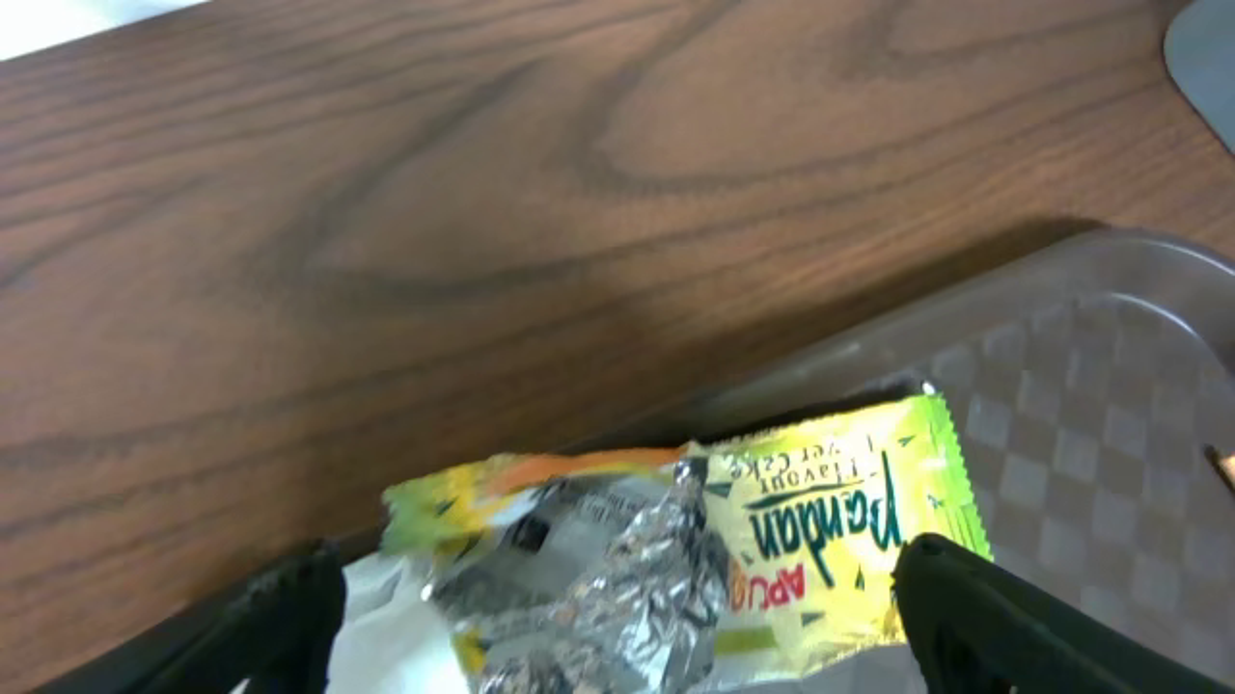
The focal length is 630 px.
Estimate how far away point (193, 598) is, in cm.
14.9
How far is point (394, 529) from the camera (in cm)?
10.1
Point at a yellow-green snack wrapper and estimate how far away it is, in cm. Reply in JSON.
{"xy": [830, 484], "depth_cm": 15.6}
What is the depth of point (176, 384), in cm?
16.5
